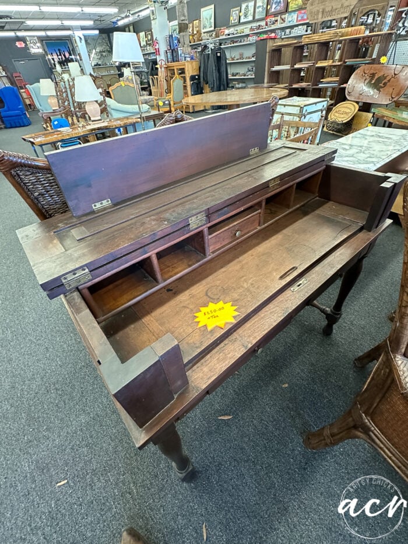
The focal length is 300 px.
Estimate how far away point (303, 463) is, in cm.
132.7
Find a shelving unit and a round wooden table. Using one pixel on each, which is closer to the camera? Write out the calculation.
Shelving unit: at (325, 69), depth ≈ 487.1 cm
Round wooden table: at (235, 97), depth ≈ 342.0 cm
Compare the depths: 342.0 < 487.1
Closer: round wooden table
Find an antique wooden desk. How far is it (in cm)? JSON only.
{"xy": [199, 255], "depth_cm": 120.4}
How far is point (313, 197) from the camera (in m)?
1.551
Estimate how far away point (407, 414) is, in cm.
93.0
